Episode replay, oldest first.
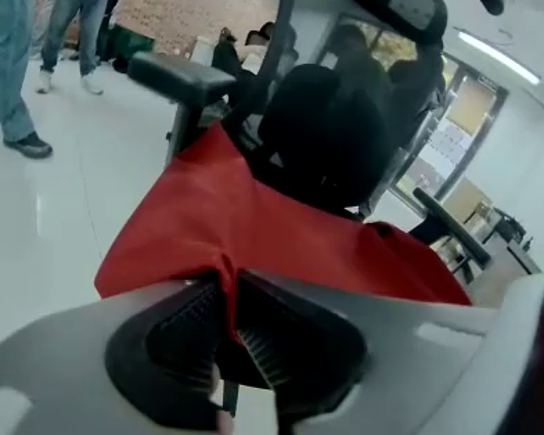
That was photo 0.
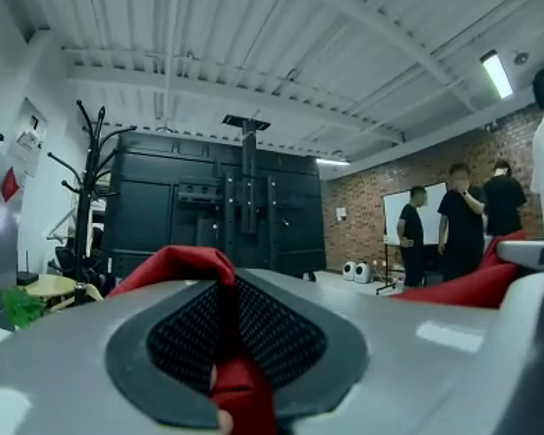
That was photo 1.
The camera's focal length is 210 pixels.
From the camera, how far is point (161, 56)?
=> 1.352 meters
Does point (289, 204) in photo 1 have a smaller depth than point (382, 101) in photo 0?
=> No
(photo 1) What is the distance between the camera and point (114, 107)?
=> 2.024 meters
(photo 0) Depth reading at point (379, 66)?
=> 0.424 meters
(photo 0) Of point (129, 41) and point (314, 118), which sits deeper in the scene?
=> Point (129, 41)
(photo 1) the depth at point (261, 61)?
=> 1.711 meters
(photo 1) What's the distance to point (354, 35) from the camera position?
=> 1.436 meters
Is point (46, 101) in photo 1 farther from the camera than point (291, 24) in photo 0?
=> Yes
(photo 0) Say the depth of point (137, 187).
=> 0.799 meters
